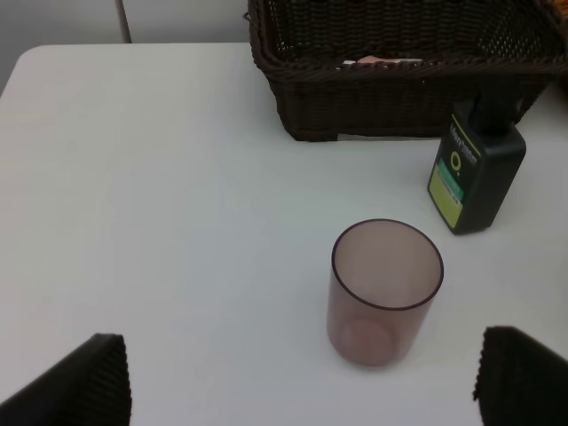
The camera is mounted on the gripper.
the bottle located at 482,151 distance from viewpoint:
15.4 in
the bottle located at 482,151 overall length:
5.3 in
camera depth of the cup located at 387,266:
14.9 in
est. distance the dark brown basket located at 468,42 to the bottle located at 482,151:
11.2 in
